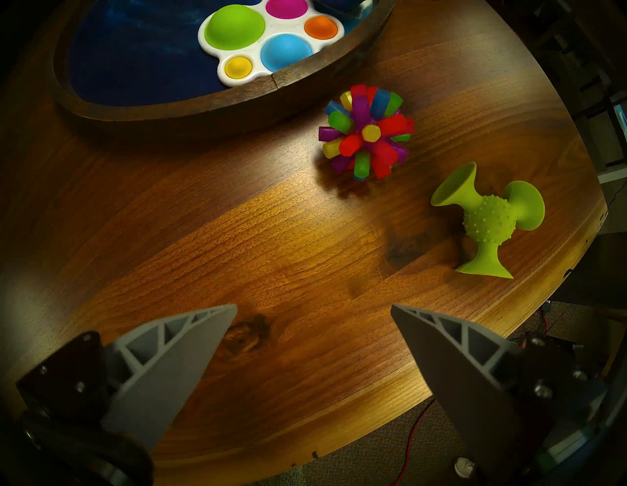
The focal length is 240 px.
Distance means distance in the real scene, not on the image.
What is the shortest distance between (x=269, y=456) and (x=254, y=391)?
2.88 inches

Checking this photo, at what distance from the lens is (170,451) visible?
192mm

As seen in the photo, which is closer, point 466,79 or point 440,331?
point 440,331

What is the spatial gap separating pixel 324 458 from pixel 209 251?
118.6 centimetres

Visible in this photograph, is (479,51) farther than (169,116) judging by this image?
Yes

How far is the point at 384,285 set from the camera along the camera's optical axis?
0.219m

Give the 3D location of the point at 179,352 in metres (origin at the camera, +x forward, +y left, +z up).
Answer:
(0.072, 0.043, -0.035)

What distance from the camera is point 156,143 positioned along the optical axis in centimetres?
20.3

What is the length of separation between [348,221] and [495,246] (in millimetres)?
132

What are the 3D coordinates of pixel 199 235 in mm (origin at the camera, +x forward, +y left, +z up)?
(206, 100, 8)

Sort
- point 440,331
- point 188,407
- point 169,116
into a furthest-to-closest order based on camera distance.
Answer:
point 188,407 → point 169,116 → point 440,331

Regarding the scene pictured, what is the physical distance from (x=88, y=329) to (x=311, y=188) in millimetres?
259

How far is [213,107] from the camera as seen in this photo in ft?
0.535

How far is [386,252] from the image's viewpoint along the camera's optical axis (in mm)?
220

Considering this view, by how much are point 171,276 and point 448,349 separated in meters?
0.214

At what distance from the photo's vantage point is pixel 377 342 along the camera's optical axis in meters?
0.216

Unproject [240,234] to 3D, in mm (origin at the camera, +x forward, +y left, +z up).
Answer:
(209, 64, 8)

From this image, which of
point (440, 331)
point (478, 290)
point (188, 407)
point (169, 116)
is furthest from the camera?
point (478, 290)

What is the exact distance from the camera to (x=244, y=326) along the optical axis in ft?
0.676

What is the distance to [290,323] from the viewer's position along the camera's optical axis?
0.688 ft

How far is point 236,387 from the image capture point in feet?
0.665

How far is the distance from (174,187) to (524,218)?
0.330 m

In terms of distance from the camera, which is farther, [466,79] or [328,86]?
[466,79]
